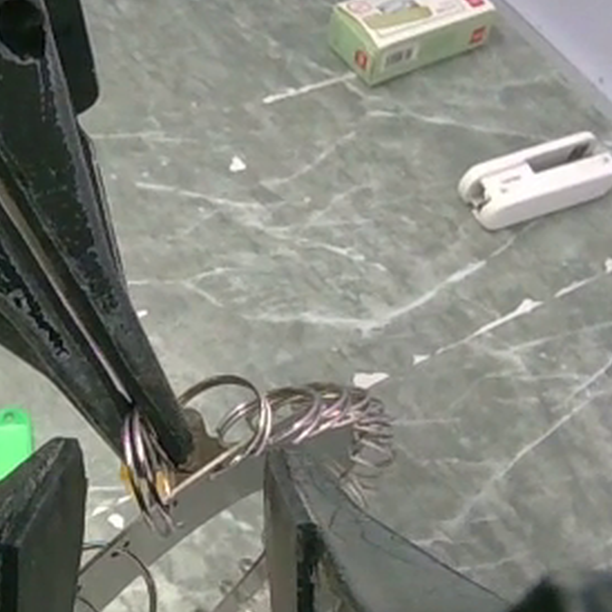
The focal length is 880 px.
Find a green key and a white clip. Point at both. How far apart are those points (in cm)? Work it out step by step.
Green key: at (10, 427), depth ≈ 47.2 cm
White clip: at (512, 188), depth ≈ 55.5 cm
Offset in the image plane ≈ 33.2 cm
Depth offset = 55.5 - 47.2 = 8.3 cm
Distance = √(offset in the image plane² + depth offset²) = √(33.2² + 8.3²) = 34.2 cm
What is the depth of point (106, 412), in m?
0.16
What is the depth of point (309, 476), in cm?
12.0
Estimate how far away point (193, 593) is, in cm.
43.4
